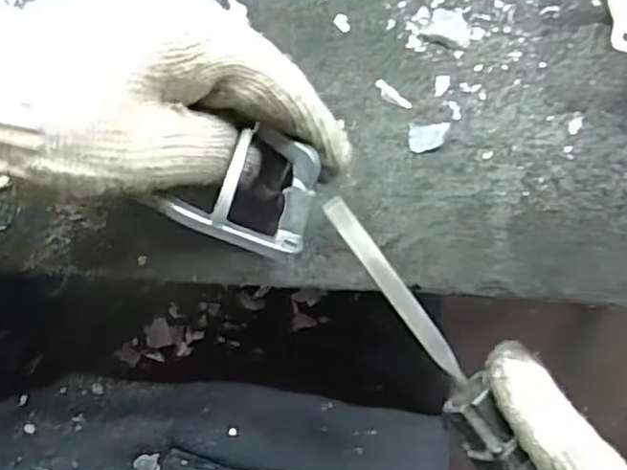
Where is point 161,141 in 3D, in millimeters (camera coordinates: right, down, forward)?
(-55, -34, 240)

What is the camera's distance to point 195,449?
0.399 metres

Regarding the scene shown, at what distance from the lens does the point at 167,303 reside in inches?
18.33

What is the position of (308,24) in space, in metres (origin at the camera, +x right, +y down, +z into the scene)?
(-0.003, -0.110, 0.348)

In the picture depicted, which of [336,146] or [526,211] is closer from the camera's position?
[336,146]

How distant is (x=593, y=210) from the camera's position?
351mm

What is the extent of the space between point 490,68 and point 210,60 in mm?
174

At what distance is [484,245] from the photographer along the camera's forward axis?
0.344 m

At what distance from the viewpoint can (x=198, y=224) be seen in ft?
0.835

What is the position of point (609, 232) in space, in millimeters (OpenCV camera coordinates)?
(154, -2, 350)

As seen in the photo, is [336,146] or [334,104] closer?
[336,146]

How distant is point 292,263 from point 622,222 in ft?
0.570

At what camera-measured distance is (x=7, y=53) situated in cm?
23.4

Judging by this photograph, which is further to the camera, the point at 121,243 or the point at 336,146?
the point at 121,243

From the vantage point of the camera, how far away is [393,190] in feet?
1.127

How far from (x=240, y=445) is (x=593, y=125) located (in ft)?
0.895

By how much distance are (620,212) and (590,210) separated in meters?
0.016

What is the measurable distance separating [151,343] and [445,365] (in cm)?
24.2

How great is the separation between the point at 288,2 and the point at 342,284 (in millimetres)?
150

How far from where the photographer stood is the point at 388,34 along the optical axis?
13.84 inches

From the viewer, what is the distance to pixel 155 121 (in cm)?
23.8
